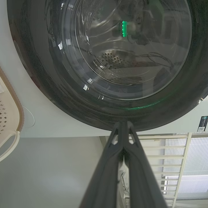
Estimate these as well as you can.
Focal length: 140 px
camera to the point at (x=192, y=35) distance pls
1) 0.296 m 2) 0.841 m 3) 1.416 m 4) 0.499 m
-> 1
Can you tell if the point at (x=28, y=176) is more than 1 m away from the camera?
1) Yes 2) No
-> 2
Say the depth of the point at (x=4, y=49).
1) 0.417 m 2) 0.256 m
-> 1
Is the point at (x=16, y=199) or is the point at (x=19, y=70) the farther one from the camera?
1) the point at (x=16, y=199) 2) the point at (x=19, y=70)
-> 1
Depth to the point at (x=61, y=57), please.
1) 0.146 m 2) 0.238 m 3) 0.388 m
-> 3
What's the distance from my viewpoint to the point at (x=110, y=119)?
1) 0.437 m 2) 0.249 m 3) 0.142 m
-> 1
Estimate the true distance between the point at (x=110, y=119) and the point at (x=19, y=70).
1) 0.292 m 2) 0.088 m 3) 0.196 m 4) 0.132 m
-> 1
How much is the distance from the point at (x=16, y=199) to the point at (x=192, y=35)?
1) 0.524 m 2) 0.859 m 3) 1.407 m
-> 2
